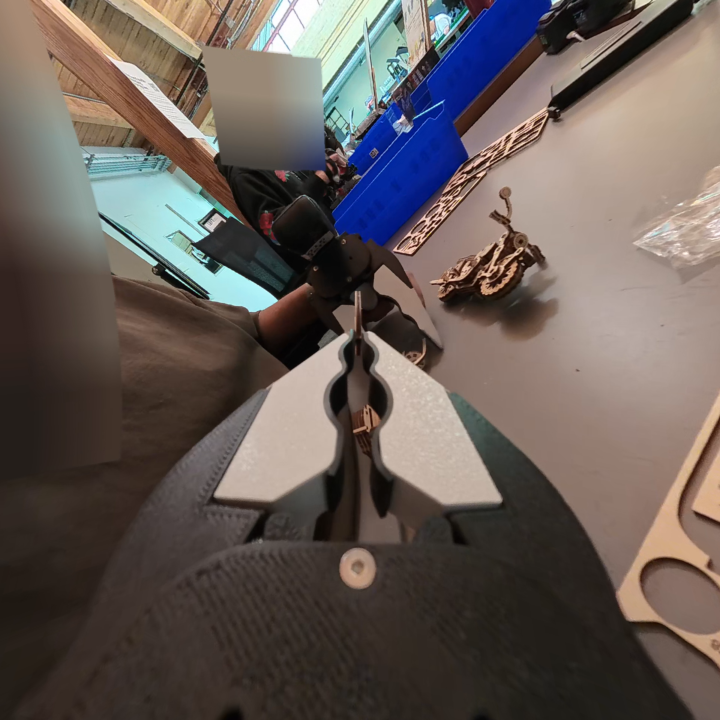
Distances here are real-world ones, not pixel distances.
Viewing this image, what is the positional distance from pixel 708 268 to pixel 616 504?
5.51 inches

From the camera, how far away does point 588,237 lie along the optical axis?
24.0cm

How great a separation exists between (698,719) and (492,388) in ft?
0.514

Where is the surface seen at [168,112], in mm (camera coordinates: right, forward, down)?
(-1004, 1585, -1298)

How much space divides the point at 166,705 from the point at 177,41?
20.071 ft

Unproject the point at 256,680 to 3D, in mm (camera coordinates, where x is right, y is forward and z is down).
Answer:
(-13, 39, 41)

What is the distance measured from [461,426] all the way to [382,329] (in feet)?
1.108

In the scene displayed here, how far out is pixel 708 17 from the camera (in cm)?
29.5

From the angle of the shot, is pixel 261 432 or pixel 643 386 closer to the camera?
pixel 261 432

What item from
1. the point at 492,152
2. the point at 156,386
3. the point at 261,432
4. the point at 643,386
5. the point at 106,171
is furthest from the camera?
the point at 106,171

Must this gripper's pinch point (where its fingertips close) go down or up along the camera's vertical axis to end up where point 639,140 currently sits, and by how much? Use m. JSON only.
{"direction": "up", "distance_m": 0.177}

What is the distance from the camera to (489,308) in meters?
0.278

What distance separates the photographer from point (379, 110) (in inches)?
82.76

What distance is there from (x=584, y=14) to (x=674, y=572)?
77.0 centimetres

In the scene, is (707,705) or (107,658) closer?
(107,658)

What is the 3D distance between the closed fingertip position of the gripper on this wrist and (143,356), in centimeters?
22.6

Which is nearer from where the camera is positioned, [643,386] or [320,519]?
[643,386]

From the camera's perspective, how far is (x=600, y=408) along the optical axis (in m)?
0.163

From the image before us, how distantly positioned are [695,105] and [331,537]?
17.52 inches

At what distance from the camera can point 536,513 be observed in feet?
0.204

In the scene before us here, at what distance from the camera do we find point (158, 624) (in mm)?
44

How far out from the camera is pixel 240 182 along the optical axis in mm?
1167

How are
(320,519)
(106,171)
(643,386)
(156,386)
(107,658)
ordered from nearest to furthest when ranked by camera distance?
(107,658) → (643,386) → (320,519) → (156,386) → (106,171)

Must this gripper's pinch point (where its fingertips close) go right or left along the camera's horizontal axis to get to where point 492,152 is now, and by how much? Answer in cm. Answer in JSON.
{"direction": "right", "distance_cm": 21.4}

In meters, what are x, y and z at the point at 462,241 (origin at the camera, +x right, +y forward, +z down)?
(0.133, 0.392, -0.153)

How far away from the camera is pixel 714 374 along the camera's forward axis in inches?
5.40

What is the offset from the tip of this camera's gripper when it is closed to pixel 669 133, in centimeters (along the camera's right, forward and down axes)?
(25.0, 9.1, -16.8)
